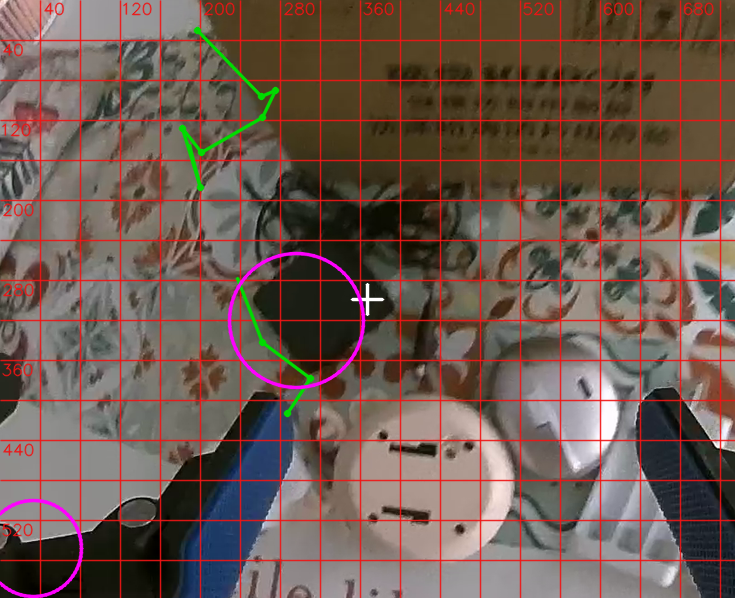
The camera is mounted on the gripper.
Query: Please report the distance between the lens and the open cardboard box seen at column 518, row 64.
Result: About 0.182 meters from the camera.
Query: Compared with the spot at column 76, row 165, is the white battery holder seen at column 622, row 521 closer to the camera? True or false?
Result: True
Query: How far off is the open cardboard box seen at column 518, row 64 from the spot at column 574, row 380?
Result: Around 0.124 meters, point to point.
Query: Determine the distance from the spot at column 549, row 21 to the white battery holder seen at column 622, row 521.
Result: Approximately 0.195 meters.
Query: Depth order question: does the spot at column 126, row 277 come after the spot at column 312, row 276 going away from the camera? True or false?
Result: True
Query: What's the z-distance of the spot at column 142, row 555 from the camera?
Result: The spot at column 142, row 555 sits about 0.072 meters away.
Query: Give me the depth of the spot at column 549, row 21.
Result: I'd estimate 0.158 meters.
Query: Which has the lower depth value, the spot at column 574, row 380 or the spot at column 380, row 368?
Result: The spot at column 574, row 380, I think.
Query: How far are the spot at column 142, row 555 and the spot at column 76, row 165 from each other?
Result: roughly 0.377 meters
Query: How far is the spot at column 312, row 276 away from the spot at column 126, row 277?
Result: Best guess: 0.139 meters.
